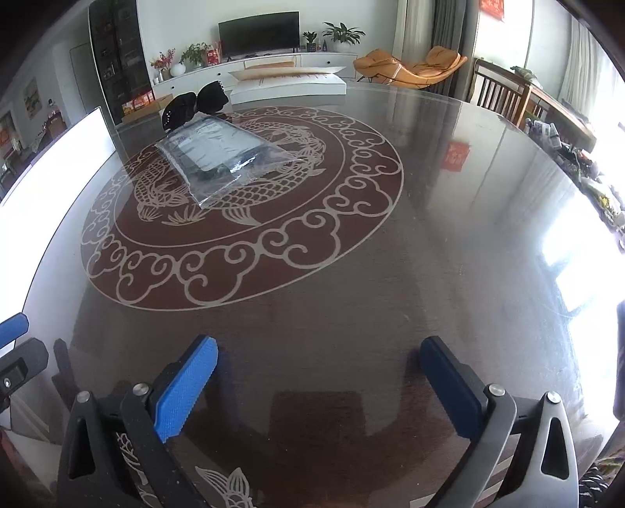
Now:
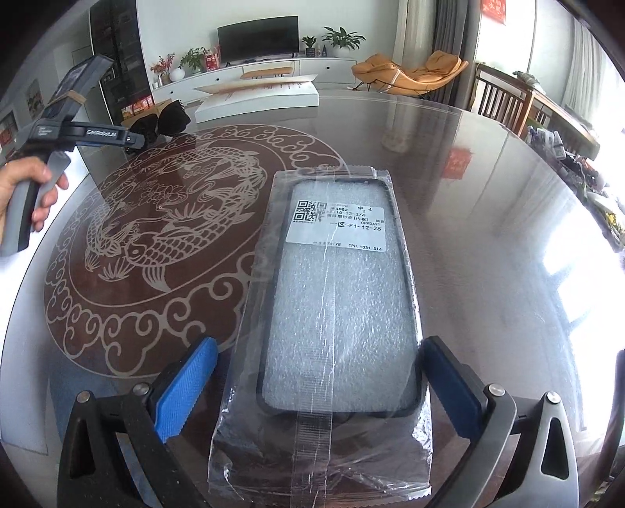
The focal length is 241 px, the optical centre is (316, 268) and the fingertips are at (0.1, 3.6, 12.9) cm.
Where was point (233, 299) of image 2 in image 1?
[328, 227]
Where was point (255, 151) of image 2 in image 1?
[305, 126]
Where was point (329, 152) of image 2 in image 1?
[371, 130]
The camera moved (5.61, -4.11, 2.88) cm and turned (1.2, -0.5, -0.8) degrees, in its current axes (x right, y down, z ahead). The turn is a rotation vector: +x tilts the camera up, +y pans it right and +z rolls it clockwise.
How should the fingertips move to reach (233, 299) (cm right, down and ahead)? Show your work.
Match in image 1: (328, 227)
Lens distortion: small
Without the rotation = (328, 227) rotated by (-1.2, 0.5, 0.8) degrees = (331, 232)
Shift in x = 331 − 233 = 98 px
Pixels from centre = 331 − 316 = 15 px
Depth = (focal length × move right − pixels from centre × move ahead) / shift = (241 × 5.61 − 15 × 2.88) / 98 = (1352.01 − 43.2) / 98 = 1308.81 / 98 = 13.4 cm
Right of the camera ≈ -4.8 cm
Down from the camera ≈ 1.8 cm
From the fingertips = (right, down, depth) − fingertips = (-4.8, 1.8, 13.4) − (0.1, 3.6, 12.9) = (-4.9, -1.8, 0.5) cm
Would the fingertips close on that exact spot? maybe
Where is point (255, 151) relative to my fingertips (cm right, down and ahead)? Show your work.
Match in image 1: (305, 126)
Lens distortion: too large to triangulate
Estimated depth ≈ 22.7 cm
Right of the camera ≈ -6.4 cm
Down from the camera ≈ -12.3 cm
From the fingertips = (right, down, depth) − fingertips = (-6.4, -12.3, 22.7) − (0.1, 3.6, 12.9) = (-6.5, -15.9, 9.8) cm
Would the fingertips close on that exact spot? no
